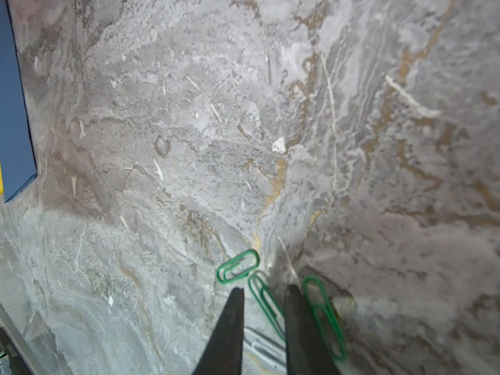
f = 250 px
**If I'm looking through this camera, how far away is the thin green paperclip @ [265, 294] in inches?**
The depth of the thin green paperclip @ [265, 294] is 4.2 inches.

